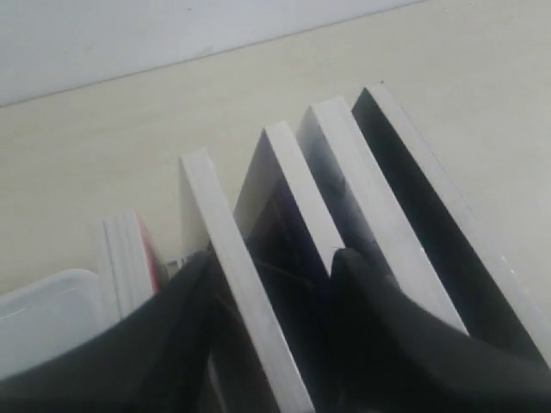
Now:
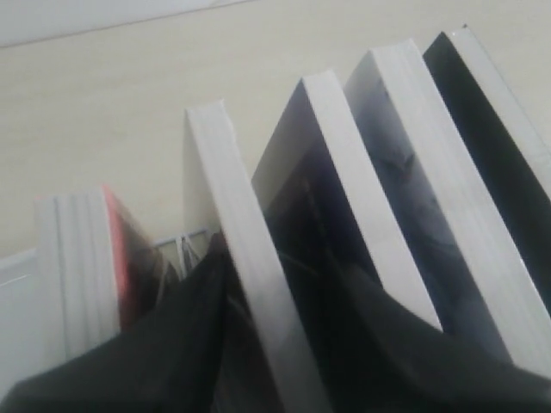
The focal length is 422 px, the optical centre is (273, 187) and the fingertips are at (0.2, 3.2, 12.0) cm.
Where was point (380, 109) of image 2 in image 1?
[323, 152]
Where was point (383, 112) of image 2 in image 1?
[325, 155]
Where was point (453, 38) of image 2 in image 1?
[373, 93]
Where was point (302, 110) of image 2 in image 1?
[267, 152]
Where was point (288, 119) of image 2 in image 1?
[259, 159]
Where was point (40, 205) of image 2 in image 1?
[94, 226]
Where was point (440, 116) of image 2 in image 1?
[366, 157]
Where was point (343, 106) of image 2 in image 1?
[296, 149]
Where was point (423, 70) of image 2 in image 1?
[351, 121]
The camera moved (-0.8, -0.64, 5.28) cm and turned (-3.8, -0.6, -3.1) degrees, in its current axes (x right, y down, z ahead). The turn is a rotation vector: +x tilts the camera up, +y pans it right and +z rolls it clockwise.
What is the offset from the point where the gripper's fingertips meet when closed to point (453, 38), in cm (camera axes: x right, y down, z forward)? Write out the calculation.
Same point in image 1: (373, 93)
Lens distortion: small
Without the rotation = (373, 93) rotated by (3.8, 0.6, 3.1) degrees = (385, 69)
Disparity in x = 385 − 453 = -68 px
Pixels from centre = 385 − 273 = 112 px
Depth = (focal length × move right − pixels from centre × move ahead) / disparity = (422 × (-0.8) − 112 × 5.28) / (-68) = (-337.6 − 591.36) / (-68) = -928.96 / (-68) = 13.7 cm
Right of the camera = (x − centre x) × depth / focal length = (453 − 273) × 13.7 / 422 = 5.8 cm
Down from the camera = (y − centre y) × depth / focal length = (38 − 187) × 13.7 / 422 = -4.8 cm
Offset = (right, down, depth) − fingertips = (5.8, -4.8, 13.7) − (0.2, 3.2, 12.0) = (5.6, -8.0, 1.7) cm
Between the fingers? no
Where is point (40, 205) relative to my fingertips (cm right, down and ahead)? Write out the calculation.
Same point in image 1: (94, 226)
Lens distortion: small
Without the rotation = (94, 226) rotated by (3.8, 0.6, 3.1) degrees = (99, 188)
Disparity in x = 99 − 40 = 59 px
Pixels from centre = 99 − 273 = -174 px
Depth = (focal length × move right − pixels from centre × move ahead) / disparity = (422 × (-0.8) − (-174) × 5.28) / 59 = (-337.6 − (-918.72)) / 59 = 581.12 / 59 = 9.8 cm
Right of the camera = (x − centre x) × depth / focal length = (40 − 273) × 9.8 / 422 = -5.4 cm
Down from the camera = (y − centre y) × depth / focal length = (205 − 187) × 9.8 / 422 = 0.4 cm
Offset = (right, down, depth) − fingertips = (-5.4, 0.4, 9.8) − (0.2, 3.2, 12.0) = (-5.6, -2.8, -2.2) cm
Between the fingers? no
